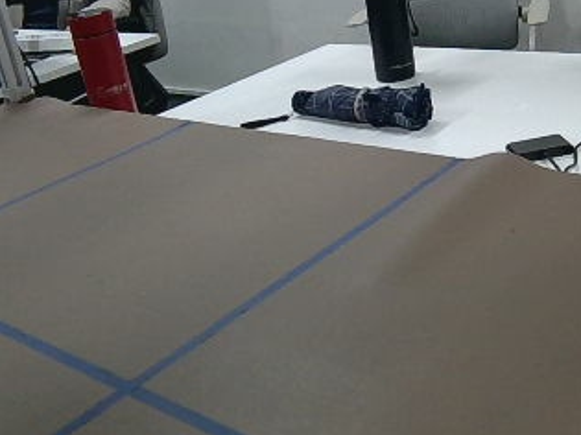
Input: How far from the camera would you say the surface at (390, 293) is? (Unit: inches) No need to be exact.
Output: About 24 in
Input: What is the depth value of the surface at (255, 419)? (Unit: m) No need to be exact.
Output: About 0.51 m
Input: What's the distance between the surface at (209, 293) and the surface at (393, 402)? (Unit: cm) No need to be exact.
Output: About 21 cm
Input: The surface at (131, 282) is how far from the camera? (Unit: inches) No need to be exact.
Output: About 28 in
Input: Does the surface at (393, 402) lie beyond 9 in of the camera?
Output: Yes
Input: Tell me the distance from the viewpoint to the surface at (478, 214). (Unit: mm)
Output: About 692 mm
